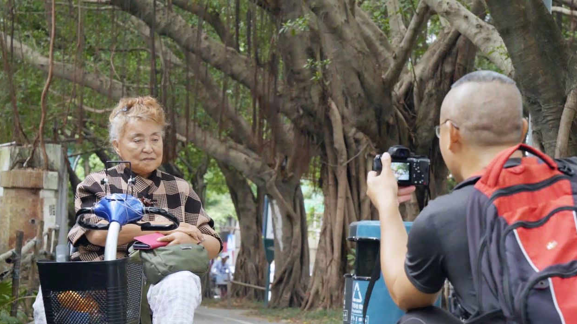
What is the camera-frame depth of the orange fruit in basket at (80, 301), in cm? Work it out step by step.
Opposite edges: (56, 298), (98, 305)
Real span across the line of sight ≈ 18.6 cm
Apparent span = √((98 - 56)² + (305 - 298)²) = 43 px
Focal length ≈ 950 px
Distance = focal length × real span / apparent span = 950 × 18.6 / 43 = 410.9 cm
